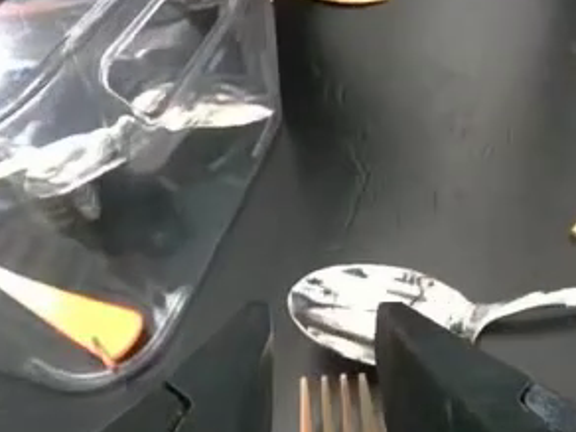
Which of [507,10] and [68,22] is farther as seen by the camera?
[68,22]

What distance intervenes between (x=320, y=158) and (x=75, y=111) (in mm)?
121

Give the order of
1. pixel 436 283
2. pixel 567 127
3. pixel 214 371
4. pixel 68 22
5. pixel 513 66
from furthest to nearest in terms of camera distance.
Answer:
pixel 68 22
pixel 513 66
pixel 567 127
pixel 436 283
pixel 214 371

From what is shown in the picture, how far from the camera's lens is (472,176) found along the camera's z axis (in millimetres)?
219

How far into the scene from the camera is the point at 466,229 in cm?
20.5

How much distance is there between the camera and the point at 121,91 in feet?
0.467

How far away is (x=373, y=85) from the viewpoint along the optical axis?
0.851 feet

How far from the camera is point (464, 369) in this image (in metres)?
0.079

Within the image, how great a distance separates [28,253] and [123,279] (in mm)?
41

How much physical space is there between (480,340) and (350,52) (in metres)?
0.145

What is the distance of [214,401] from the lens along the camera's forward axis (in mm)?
69

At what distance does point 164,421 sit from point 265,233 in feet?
0.503

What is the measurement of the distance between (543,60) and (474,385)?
21.0 centimetres

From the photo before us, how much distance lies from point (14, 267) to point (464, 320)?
15.3 centimetres

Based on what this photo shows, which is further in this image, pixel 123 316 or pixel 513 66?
pixel 513 66

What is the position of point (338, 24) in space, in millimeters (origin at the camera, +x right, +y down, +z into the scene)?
(22, -87, 291)

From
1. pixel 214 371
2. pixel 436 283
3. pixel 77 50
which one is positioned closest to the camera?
pixel 214 371

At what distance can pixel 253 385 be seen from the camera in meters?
0.075

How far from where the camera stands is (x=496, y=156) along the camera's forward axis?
0.223 m

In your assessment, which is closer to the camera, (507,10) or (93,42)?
(93,42)

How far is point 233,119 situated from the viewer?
9.81 inches

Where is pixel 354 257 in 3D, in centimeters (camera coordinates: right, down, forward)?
(2.1, 1.3, 20.5)

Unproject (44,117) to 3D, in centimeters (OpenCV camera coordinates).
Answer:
(-4.7, -1.9, 12.2)
